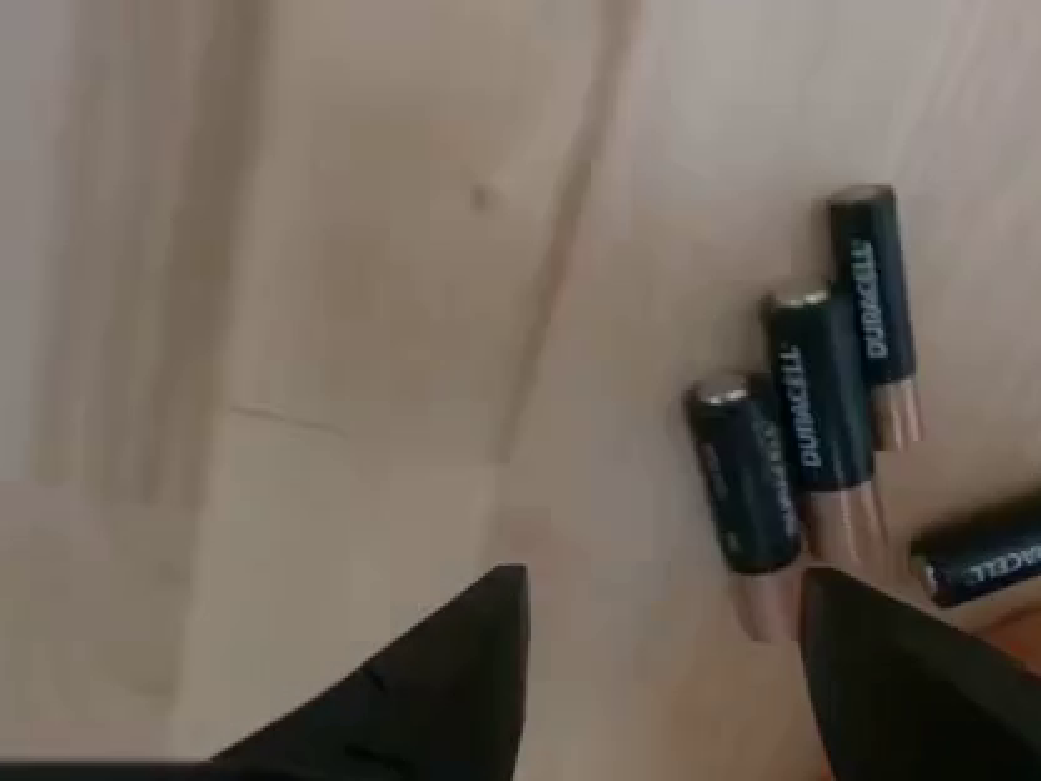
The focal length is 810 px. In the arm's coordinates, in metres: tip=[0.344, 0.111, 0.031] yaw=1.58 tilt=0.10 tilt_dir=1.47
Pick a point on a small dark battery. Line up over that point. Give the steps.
Small dark battery: at (736, 441)
Where the gripper would land: (633, 481)
Offset right in the image: about 0.016 m
Offset up in the image: about 0.010 m
Image right, in the arm's axes = (cos(yaw), sin(yaw)) = (cos(1.58), sin(1.58)) = (-0.009, 1.000)
Image up, in the arm's axes = (-sin(yaw), cos(yaw)) = (-1.000, -0.009)
Move = offset right * image right + offset up * image up = 0.016 * (-0.009, 1.000) + 0.010 * (-1.000, -0.009) = (-0.010, 0.016) m
New position = tip + move = (0.344, 0.111) + (-0.010, 0.016) = (0.334, 0.127) m
Length of the move = sqrt((-0.010)^2 + 0.016^2) = 0.019 m
Lined up before moving (within 0.02 m)? 0.019 < 0.02, so yes
